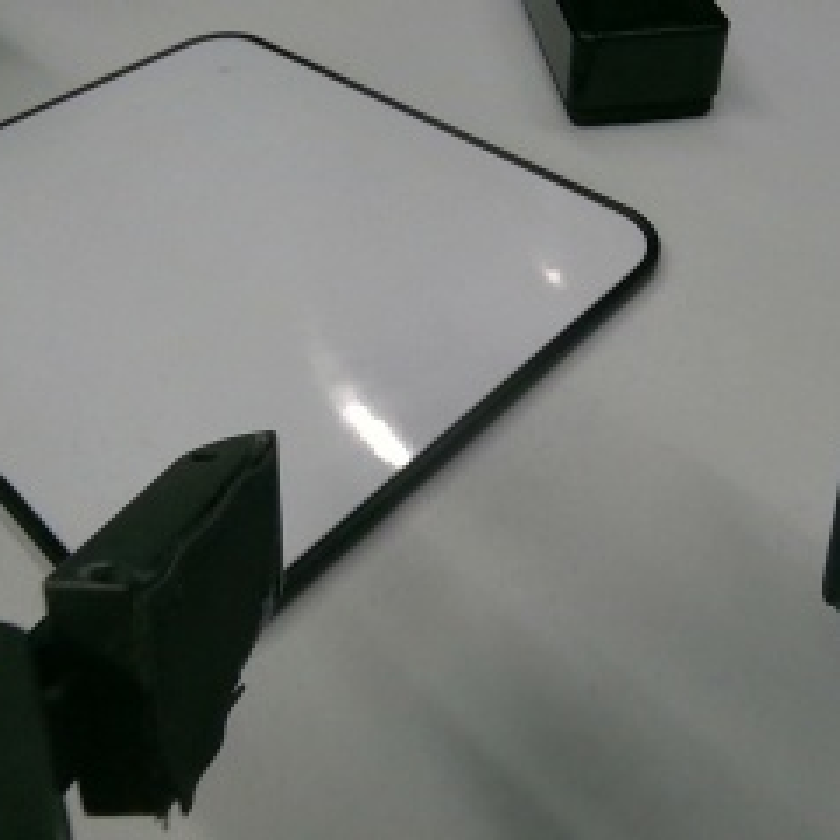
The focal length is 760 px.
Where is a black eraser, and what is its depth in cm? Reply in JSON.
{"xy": [635, 50], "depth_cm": 22.6}
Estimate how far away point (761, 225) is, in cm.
20.6
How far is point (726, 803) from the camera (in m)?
0.117
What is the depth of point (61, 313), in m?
0.191
